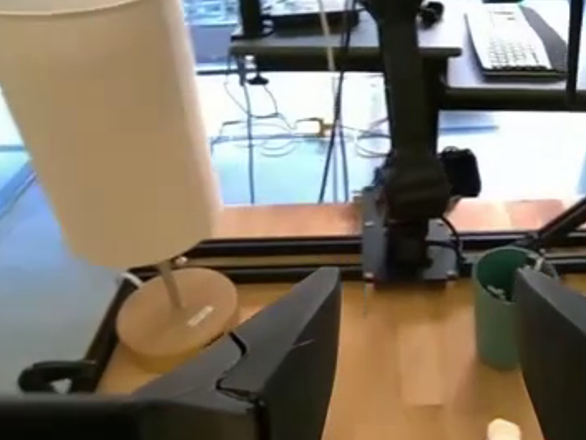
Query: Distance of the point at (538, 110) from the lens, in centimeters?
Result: ~99.7cm
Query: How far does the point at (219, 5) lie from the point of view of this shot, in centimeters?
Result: ~312.6cm
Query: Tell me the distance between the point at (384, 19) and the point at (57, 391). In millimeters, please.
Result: ~543mm
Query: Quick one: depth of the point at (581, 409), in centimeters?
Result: ~7.2cm
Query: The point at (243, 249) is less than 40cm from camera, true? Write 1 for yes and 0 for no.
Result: 0
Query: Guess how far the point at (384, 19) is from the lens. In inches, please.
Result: ~22.4in
